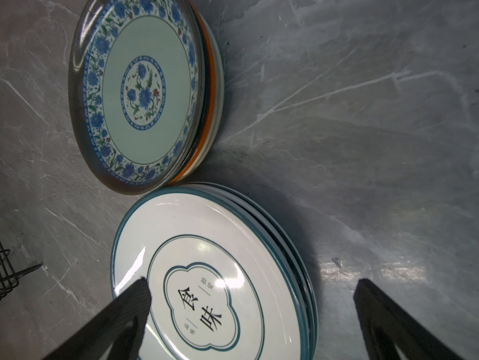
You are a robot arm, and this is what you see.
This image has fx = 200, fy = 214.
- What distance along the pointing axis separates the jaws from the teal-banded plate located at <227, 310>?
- Still 1.4 in.
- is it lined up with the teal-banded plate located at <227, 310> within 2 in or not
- nope
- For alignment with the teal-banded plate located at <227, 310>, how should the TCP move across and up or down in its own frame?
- The gripper should go 0.8 in left and 2.9 in down.
